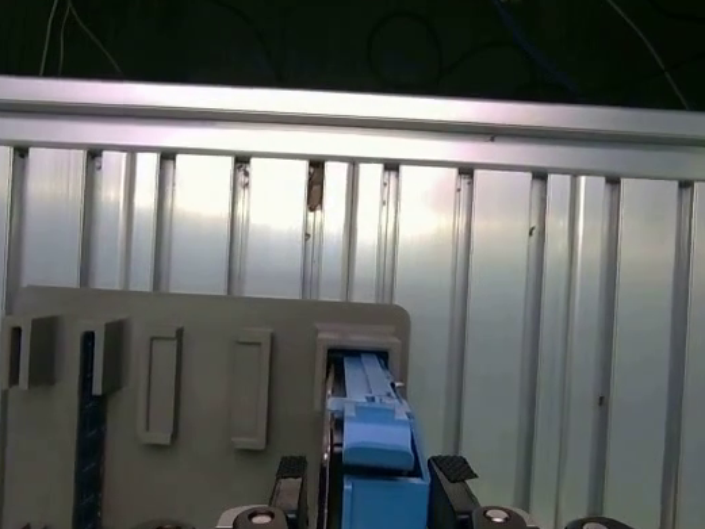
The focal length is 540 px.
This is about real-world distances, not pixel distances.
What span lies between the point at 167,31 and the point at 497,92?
70.2 centimetres

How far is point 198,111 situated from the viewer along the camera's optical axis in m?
0.285

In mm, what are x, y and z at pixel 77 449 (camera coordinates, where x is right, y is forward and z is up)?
(-130, 247, -88)

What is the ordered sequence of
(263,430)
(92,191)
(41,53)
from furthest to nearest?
(41,53) > (92,191) > (263,430)

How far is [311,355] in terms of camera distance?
0.276 m

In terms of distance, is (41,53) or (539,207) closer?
(539,207)

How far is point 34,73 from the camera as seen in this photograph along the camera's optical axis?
1108mm

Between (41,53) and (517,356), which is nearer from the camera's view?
(517,356)

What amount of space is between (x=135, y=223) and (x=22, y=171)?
7.1cm

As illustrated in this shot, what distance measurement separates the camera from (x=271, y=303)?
27.6 centimetres

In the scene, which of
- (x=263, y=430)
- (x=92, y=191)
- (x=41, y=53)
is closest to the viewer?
(x=263, y=430)

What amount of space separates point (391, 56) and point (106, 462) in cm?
102.6

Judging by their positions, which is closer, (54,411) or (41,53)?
(54,411)

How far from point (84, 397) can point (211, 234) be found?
0.101 metres

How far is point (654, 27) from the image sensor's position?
114.7 cm

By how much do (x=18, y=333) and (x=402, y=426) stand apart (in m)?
0.213

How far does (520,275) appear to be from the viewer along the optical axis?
11.42 inches

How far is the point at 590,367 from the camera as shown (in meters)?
0.290

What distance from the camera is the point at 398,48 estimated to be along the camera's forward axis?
3.682 feet

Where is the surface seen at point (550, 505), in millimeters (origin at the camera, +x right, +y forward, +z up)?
(106, 288, -129)

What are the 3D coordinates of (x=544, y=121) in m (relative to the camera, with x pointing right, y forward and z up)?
(0.102, 0.290, 0.076)

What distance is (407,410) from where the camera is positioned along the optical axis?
146mm

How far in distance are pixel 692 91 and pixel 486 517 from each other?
1.319 meters
